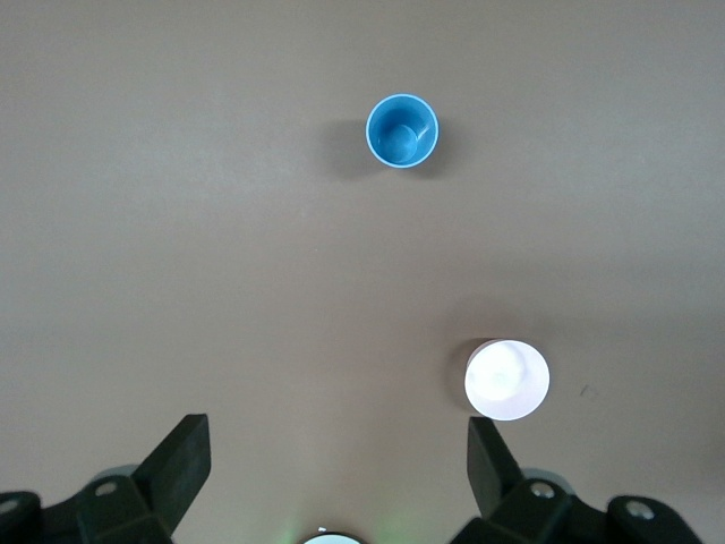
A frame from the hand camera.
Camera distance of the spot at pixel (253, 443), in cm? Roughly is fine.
approximately 68 cm
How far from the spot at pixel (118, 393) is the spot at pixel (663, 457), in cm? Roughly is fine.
approximately 85 cm
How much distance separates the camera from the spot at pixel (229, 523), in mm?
approximately 705 mm
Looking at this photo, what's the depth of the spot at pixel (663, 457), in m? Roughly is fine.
approximately 0.68 m
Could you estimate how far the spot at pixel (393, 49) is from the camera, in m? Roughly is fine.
approximately 0.59 m
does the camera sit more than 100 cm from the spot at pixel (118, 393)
no
